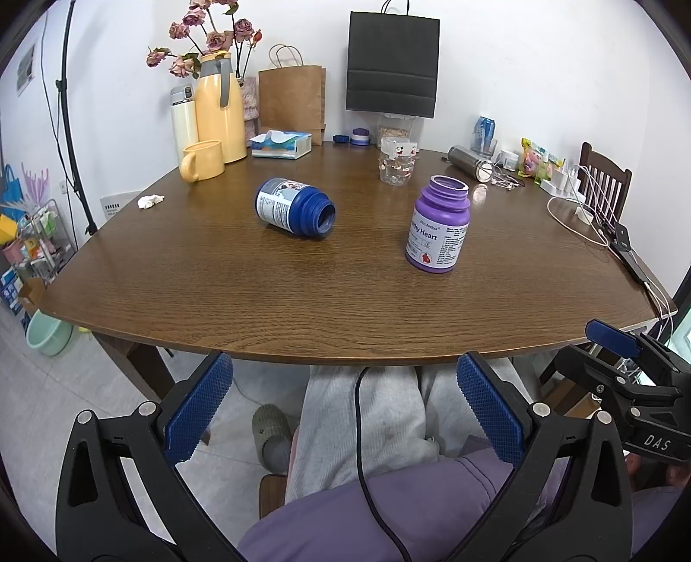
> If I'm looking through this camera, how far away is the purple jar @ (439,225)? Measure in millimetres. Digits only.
252
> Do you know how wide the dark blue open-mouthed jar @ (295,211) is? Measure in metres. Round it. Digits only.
0.06
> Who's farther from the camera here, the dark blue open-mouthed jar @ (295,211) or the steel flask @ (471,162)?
steel flask
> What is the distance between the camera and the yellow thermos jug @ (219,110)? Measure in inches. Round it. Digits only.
20
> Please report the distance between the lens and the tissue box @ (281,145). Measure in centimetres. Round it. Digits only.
58
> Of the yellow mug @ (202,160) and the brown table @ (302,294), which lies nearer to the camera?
brown table
